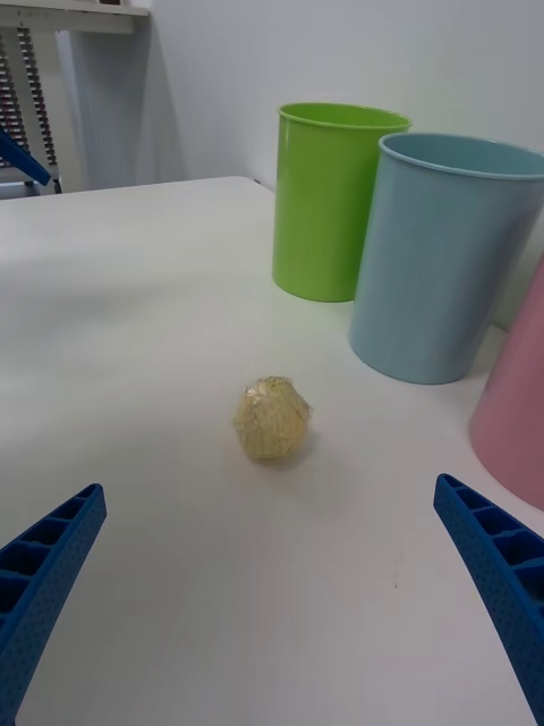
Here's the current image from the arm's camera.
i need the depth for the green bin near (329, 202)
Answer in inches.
21 inches from the camera.
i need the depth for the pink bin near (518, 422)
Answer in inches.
14 inches from the camera.
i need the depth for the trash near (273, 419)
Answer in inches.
14 inches from the camera.
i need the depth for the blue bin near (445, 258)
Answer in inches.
15 inches from the camera.
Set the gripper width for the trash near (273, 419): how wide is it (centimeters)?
My estimate is 6 centimeters.
